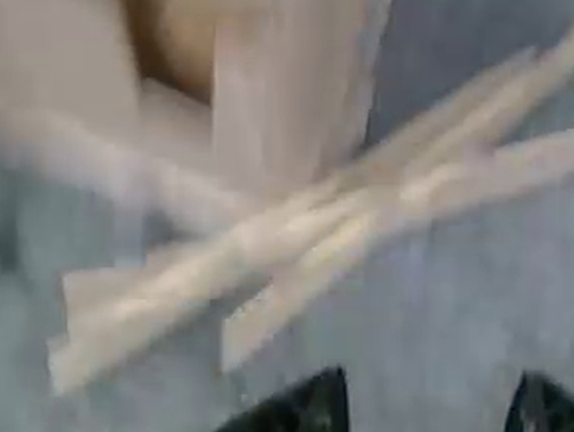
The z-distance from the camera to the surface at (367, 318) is 27.0 centimeters.
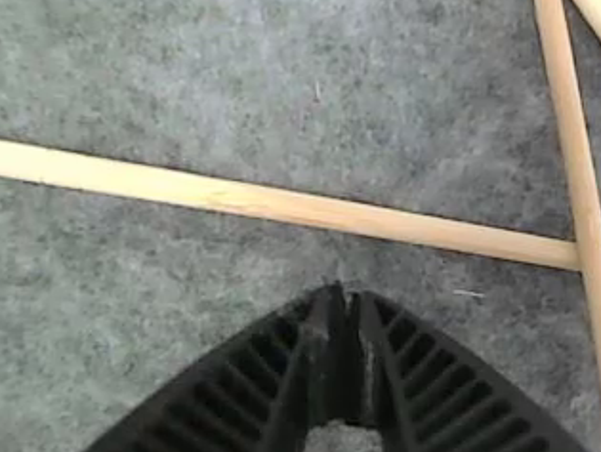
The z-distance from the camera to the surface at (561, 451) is 9.5 centimeters.
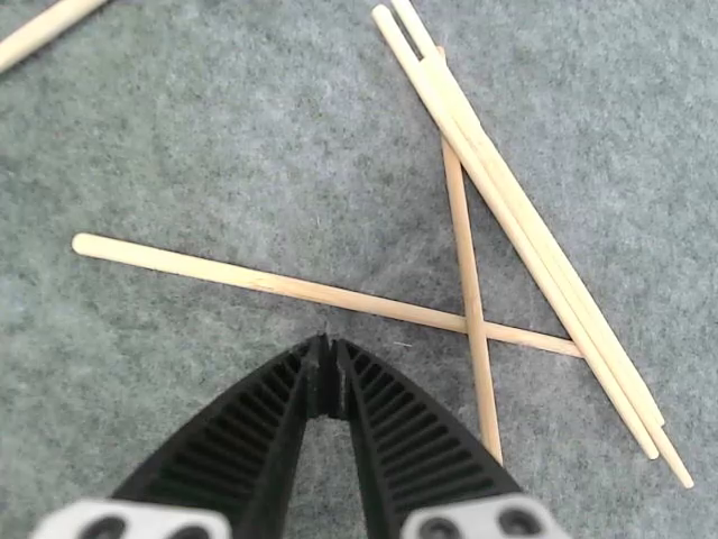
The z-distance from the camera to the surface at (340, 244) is 16.3 centimeters.
